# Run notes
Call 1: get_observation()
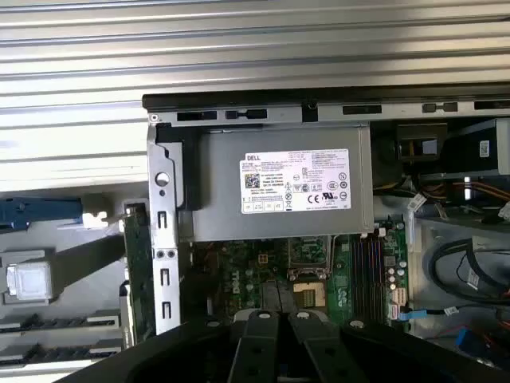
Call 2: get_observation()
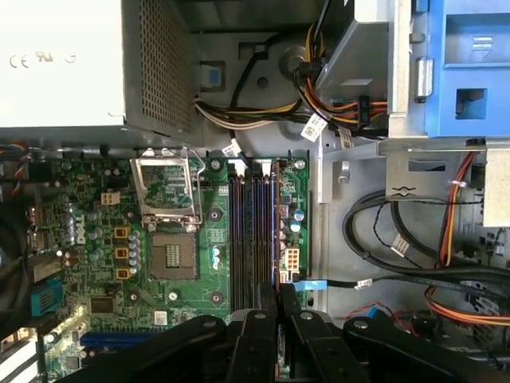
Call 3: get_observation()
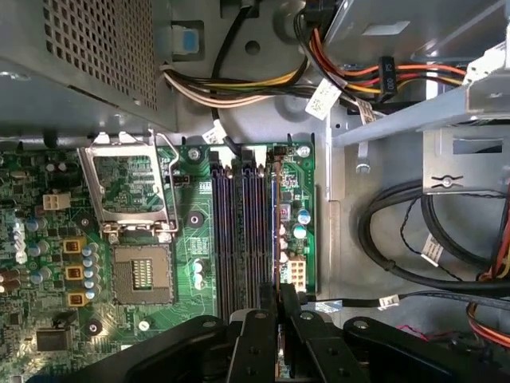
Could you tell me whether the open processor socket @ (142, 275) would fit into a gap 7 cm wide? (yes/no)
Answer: yes
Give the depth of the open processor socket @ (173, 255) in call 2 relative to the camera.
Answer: About 27.9 cm.
